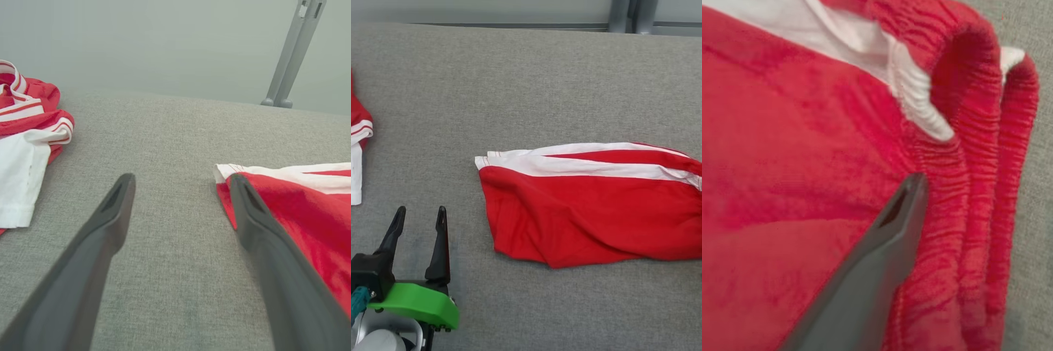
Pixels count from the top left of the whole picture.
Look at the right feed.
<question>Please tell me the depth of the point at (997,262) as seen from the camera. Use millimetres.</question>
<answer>105 millimetres</answer>
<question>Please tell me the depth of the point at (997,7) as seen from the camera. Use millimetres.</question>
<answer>143 millimetres</answer>
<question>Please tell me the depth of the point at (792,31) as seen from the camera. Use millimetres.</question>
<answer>141 millimetres</answer>
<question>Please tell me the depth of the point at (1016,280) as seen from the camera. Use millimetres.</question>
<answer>106 millimetres</answer>
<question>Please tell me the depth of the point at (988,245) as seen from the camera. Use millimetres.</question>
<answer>104 millimetres</answer>
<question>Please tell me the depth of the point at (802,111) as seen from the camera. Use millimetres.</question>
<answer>135 millimetres</answer>
